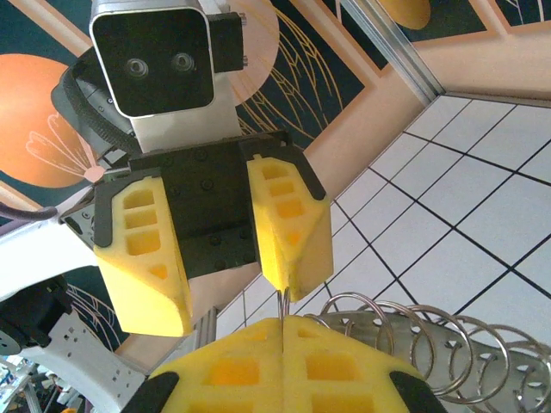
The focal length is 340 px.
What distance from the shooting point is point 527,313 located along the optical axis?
314 mm

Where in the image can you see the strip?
[447, 341]

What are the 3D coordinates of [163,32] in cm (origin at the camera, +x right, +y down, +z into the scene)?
(-4.3, -6.9, 13.0)

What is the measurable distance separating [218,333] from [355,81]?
2.067 feet

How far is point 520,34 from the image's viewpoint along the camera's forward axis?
1.401 ft

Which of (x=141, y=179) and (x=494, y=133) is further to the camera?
(x=494, y=133)

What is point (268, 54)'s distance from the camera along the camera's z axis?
677 mm

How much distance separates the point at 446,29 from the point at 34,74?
0.735m

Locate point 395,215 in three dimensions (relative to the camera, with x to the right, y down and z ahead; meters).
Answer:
(0.196, 0.009, 0.552)

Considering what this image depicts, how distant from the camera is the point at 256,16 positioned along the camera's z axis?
64.9 centimetres

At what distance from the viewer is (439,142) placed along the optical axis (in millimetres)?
585

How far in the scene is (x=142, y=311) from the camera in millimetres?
106

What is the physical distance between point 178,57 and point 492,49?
52.6 cm

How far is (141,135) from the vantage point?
166 mm

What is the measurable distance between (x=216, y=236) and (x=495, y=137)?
48.7 cm

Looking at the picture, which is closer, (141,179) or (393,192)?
(141,179)

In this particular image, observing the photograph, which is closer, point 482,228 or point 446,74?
point 482,228

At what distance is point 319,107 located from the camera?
2.392 ft
